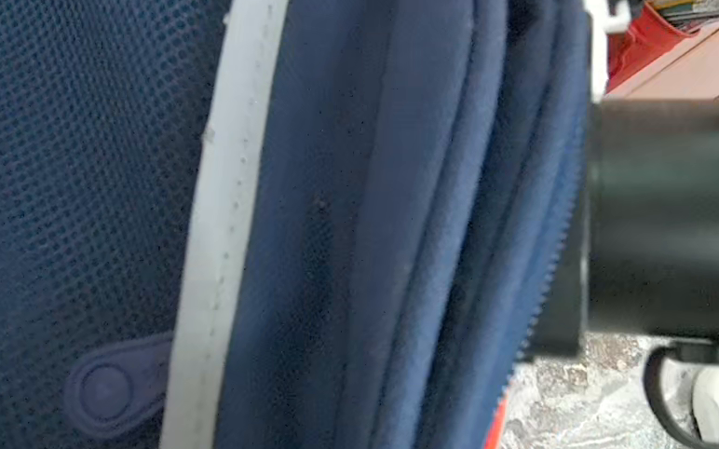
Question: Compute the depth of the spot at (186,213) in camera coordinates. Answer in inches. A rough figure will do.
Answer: 5in.

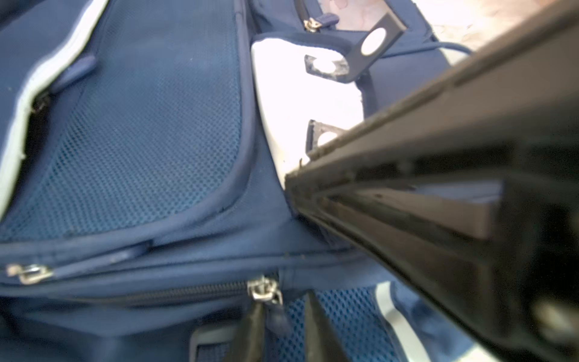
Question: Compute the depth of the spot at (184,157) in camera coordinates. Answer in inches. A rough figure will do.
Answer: 3in.

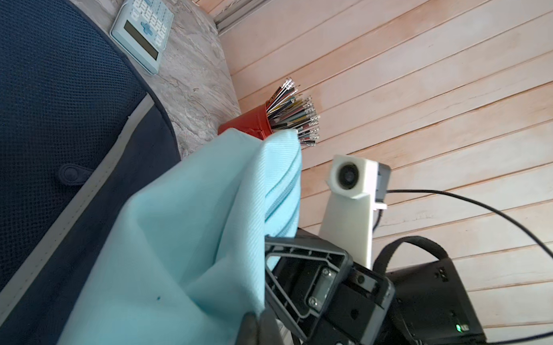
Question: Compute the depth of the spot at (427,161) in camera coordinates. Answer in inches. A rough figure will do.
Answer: 25in.

